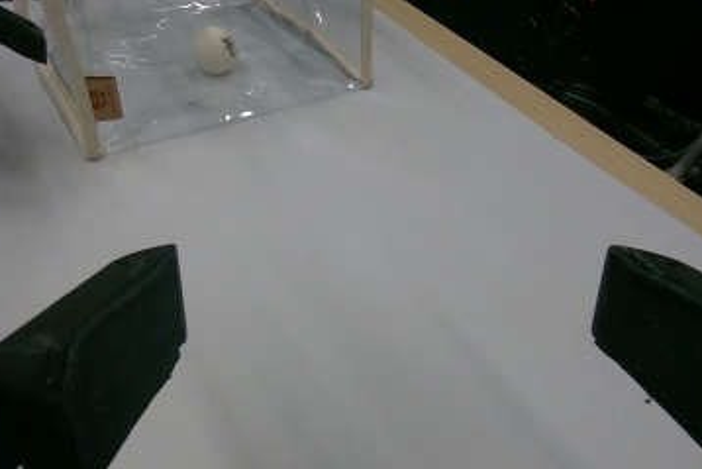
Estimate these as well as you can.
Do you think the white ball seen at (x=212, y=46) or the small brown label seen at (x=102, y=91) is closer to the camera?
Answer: The white ball seen at (x=212, y=46) and the small brown label seen at (x=102, y=91) differ in depth, and the closer of them is the small brown label.
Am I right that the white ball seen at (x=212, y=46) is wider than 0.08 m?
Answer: no
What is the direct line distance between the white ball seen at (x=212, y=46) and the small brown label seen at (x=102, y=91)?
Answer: From the white ball seen at (x=212, y=46) to the small brown label seen at (x=102, y=91) it is 0.129 m.
